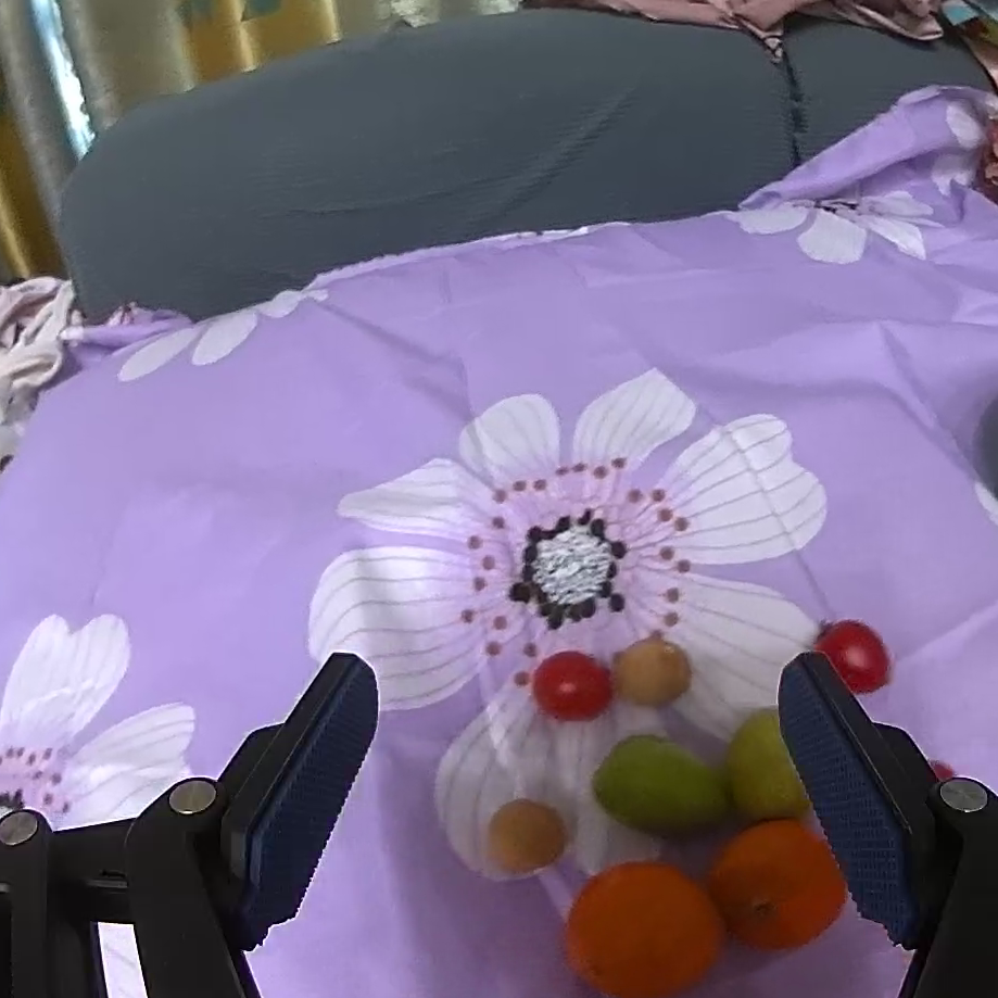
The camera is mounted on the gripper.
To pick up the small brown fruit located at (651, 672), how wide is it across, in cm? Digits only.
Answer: 2.9
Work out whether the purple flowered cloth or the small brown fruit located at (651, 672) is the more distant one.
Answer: purple flowered cloth
